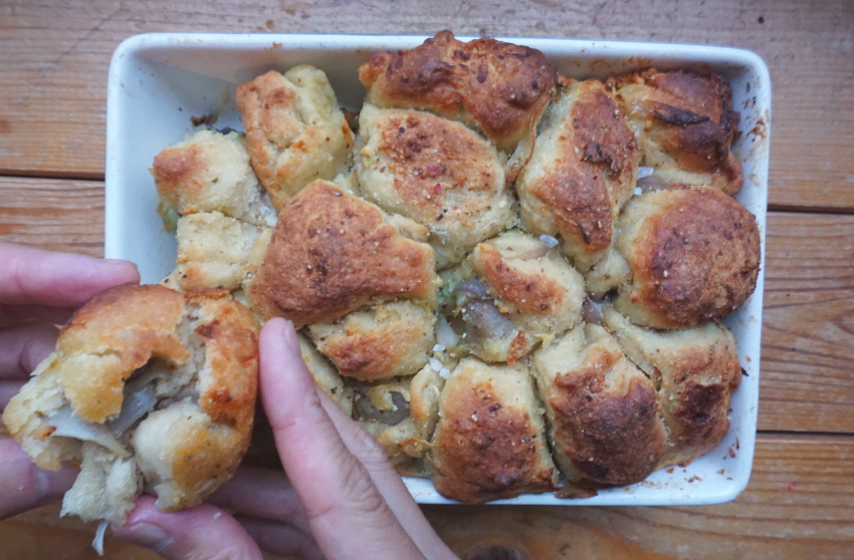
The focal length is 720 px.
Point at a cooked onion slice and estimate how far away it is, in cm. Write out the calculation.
Position in the image: (85, 431)
Endpoints: (50, 416), (130, 454)
Size in the image = sqrt((130 - 50)**2 + (454 - 416)**2) = 89 px
Actual size ~ 3.2 cm
Depth = focal length * actual size / size in the image = 720 * 3.2 / 89 = 25.9 cm
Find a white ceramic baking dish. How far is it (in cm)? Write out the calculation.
Position in the image: (236, 58)
Endpoints: (111, 73), (759, 299)
Size in the image = sqrt((759 - 111)**2 + (299 - 73)**2) = 686 px
Actual size ~ 32.1 cm
Depth = focal length * actual size / size in the image = 720 * 32.1 / 686 = 33.7 cm
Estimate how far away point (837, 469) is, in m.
0.406
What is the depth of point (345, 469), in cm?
27.2
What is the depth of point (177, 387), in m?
0.272
